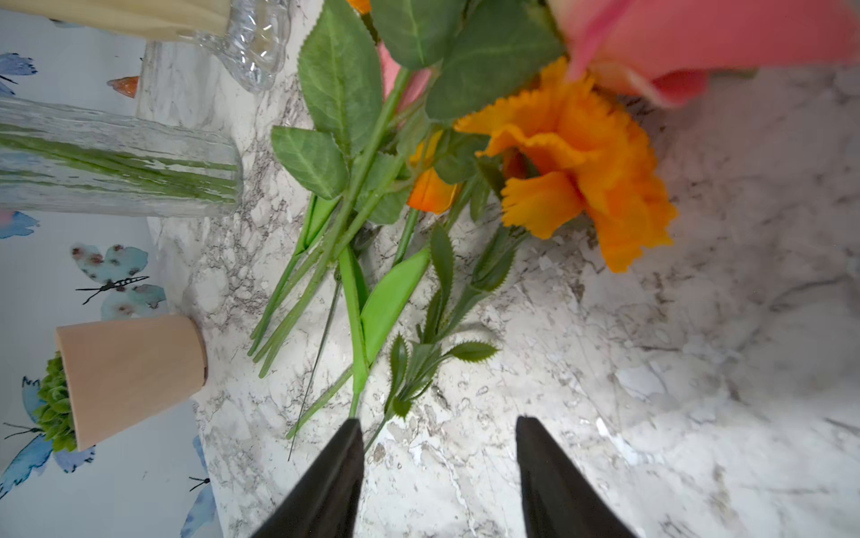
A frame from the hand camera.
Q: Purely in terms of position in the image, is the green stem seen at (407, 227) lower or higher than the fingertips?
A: Higher
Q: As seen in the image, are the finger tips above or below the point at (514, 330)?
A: Below
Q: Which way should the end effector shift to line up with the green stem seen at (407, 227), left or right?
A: Left
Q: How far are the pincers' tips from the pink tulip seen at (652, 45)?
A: 10.7 cm
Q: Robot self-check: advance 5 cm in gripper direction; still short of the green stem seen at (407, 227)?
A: Yes
